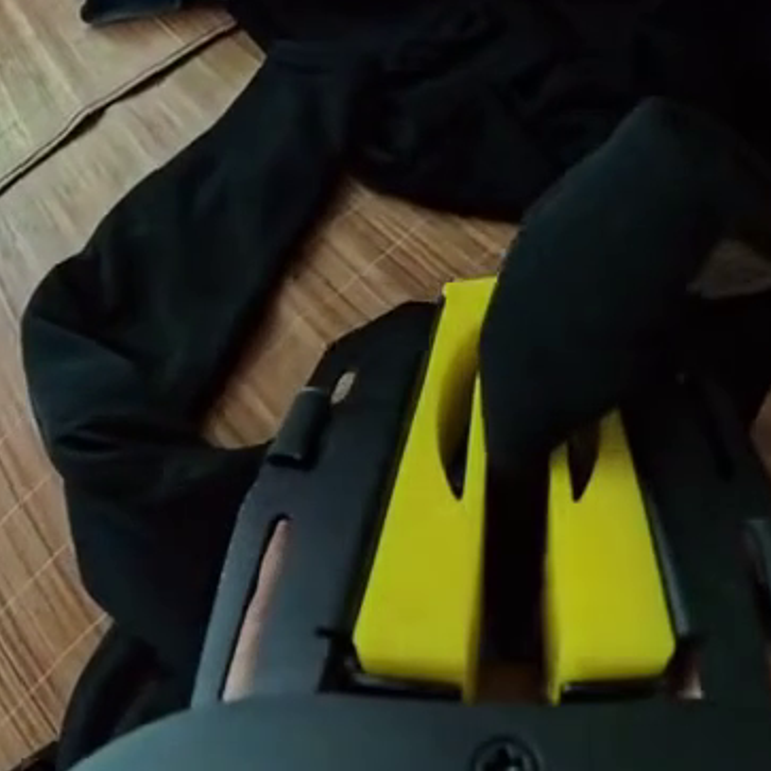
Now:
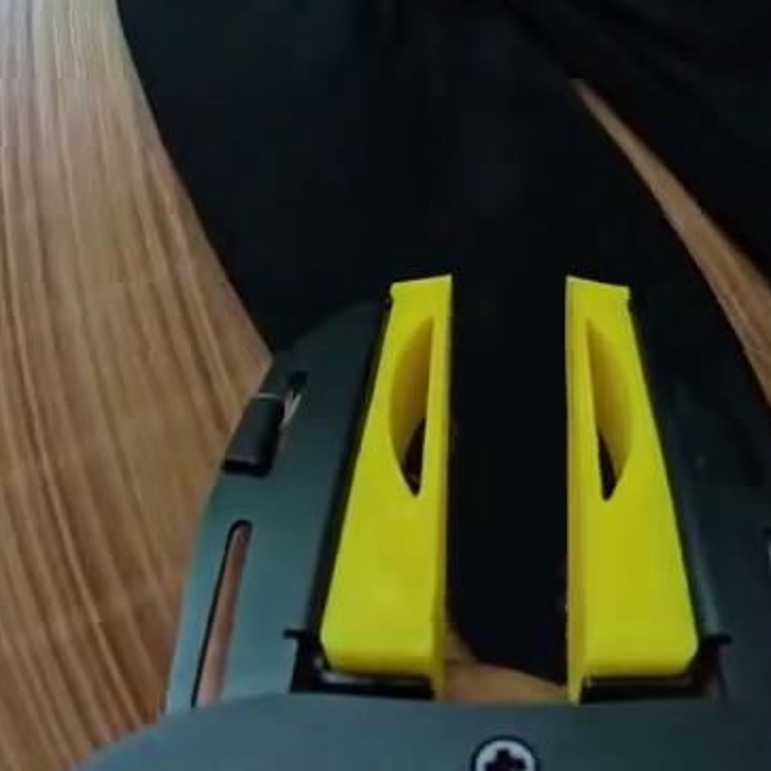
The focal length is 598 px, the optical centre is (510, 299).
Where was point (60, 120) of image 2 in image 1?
[21, 597]
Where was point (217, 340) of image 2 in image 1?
hidden
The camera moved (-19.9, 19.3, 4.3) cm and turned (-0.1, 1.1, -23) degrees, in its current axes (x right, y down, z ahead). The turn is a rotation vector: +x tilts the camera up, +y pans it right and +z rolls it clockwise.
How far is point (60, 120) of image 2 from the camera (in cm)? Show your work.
Match in image 1: (21, 597)
Lens distortion: too large to triangulate
Estimated depth ≈ 33.0 cm
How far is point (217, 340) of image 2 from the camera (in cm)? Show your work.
Match in image 1: hidden, so can't triangulate
Estimated depth ≈ 30.4 cm
